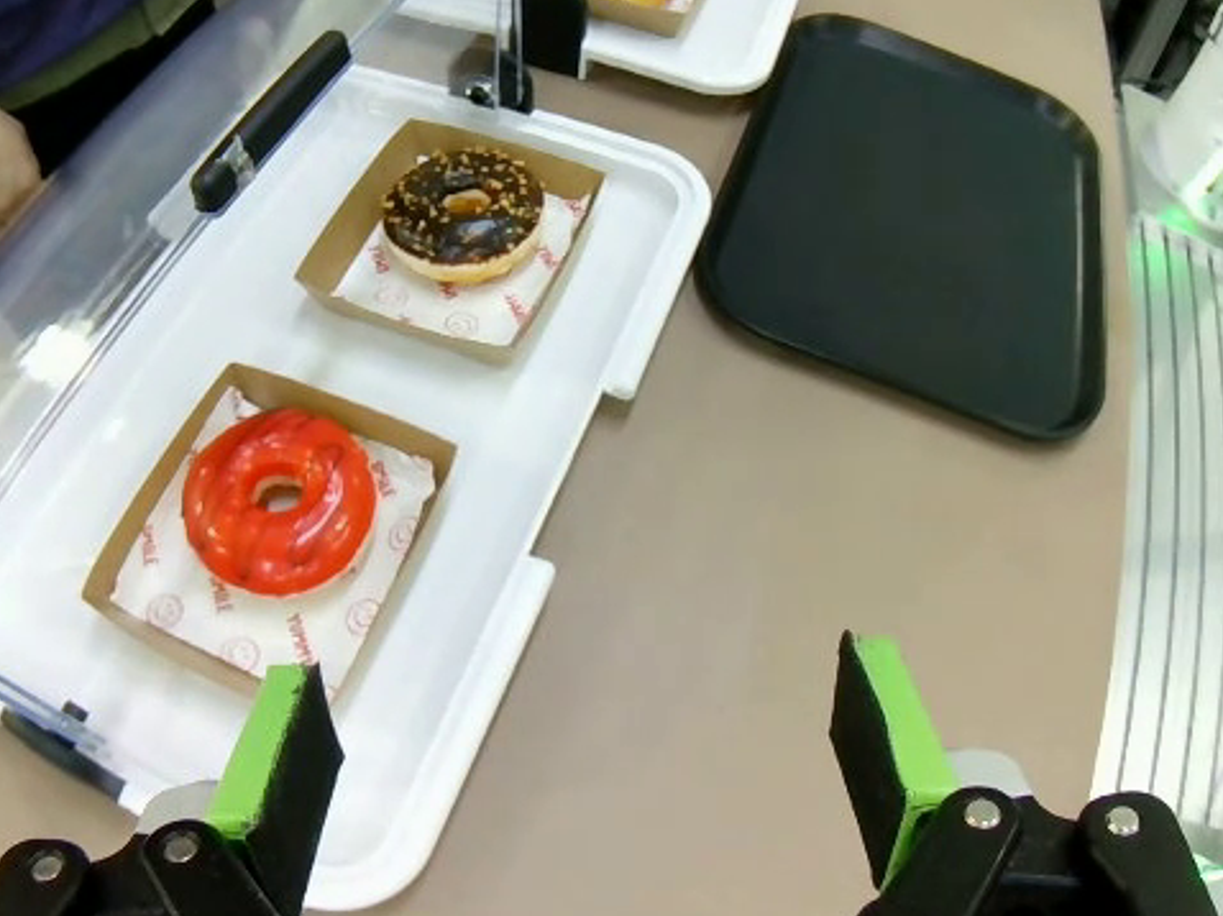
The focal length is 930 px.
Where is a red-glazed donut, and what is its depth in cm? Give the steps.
Pixel: (264, 551)
Edges: (192, 547), (366, 460)
Size in pixels = √((366 - 192)² + (547 - 460)²) = 195 px
Actual size ≈ 9.1 cm
Distance = focal length × actual size / size in pixels = 930 × 9.1 / 195 = 43.4 cm
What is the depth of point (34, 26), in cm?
60.6
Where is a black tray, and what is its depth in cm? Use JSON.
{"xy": [901, 236], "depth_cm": 55.6}
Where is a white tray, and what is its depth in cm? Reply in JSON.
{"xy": [423, 692], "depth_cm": 39.6}
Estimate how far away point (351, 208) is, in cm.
52.1
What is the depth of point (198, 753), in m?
0.377
